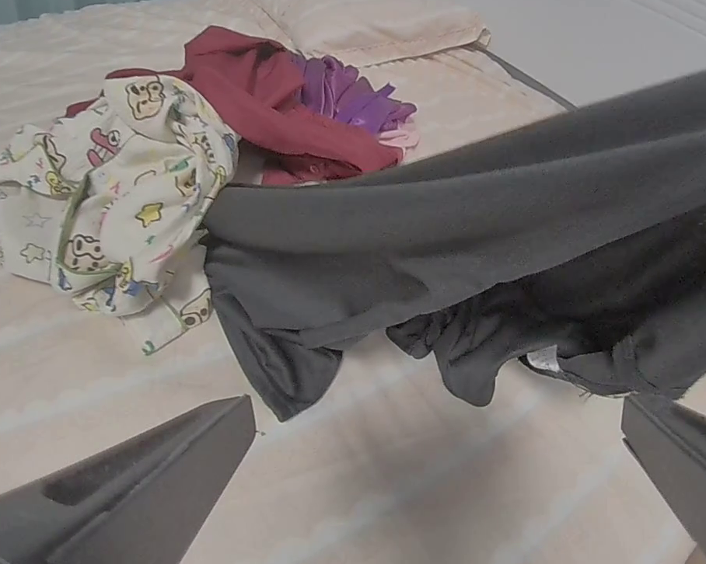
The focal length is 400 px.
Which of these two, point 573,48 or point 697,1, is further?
point 573,48

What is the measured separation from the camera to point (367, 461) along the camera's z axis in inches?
10.84

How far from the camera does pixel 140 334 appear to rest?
31.4 cm

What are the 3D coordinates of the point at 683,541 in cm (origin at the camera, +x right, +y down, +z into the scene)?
(23.4, 21.5, 22.2)

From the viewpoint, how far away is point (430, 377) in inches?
12.45

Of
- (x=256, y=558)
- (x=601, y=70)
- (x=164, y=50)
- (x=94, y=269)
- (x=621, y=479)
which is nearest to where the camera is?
(x=256, y=558)

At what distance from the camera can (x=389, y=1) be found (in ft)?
2.22

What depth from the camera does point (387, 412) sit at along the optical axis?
29.8cm

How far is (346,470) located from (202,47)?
18.39 inches

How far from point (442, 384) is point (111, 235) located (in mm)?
283

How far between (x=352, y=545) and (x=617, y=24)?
74.4 cm

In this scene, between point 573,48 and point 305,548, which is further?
point 573,48

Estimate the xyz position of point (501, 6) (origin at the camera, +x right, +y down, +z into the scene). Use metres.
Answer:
(0.288, -0.557, 0.657)

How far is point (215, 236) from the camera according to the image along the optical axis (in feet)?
1.07

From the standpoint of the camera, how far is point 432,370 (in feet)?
1.05

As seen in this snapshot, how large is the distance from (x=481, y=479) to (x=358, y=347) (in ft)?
0.45

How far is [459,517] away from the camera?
0.822ft

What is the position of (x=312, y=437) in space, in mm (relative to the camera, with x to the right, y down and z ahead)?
(-30, 110, 285)

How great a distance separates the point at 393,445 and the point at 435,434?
3.1 centimetres

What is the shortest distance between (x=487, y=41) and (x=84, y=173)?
778 millimetres

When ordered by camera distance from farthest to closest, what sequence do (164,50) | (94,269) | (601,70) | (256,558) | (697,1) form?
1. (164,50)
2. (601,70)
3. (697,1)
4. (94,269)
5. (256,558)

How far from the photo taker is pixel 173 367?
310mm

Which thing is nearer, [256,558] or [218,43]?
[256,558]
